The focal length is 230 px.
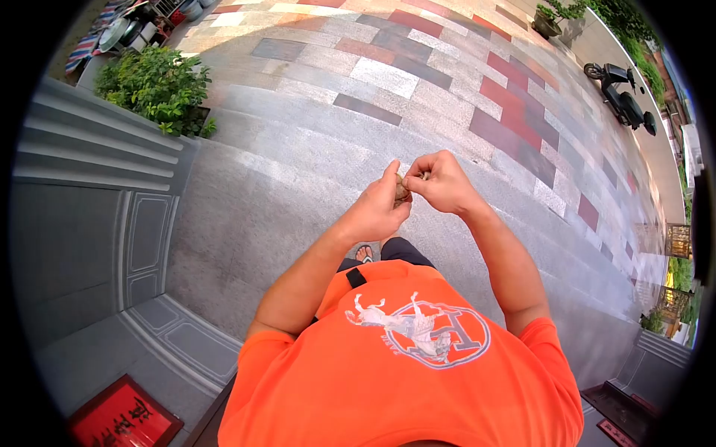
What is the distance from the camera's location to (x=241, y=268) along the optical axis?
54.86 inches

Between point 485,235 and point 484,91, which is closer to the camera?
point 485,235

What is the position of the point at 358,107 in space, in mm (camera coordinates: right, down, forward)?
(-20, -1015, 1747)

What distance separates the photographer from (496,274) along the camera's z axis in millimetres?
330

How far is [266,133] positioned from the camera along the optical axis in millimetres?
1519

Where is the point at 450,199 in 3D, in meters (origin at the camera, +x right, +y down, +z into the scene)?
(0.127, -0.039, 0.304)

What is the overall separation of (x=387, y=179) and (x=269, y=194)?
4.057 ft

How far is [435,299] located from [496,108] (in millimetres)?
2238

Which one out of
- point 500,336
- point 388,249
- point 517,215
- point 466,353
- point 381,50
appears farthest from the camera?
point 381,50

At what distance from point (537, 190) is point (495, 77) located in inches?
50.13

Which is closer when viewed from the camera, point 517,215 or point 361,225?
point 361,225

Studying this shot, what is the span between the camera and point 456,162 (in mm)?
303

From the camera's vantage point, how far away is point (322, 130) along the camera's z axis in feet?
5.11

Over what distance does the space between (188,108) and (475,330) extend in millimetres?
2214

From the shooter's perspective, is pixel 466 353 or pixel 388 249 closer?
pixel 466 353

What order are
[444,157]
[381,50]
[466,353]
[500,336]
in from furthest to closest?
[381,50] > [444,157] > [500,336] > [466,353]

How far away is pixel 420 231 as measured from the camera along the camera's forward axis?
140.1 centimetres

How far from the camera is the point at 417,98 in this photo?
176.2 centimetres

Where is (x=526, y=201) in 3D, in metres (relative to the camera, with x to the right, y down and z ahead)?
(1.514, -0.242, 1.683)

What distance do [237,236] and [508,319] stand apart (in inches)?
59.76

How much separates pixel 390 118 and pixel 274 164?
1018 millimetres

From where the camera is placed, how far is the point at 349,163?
1499mm

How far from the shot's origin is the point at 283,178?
1400 millimetres
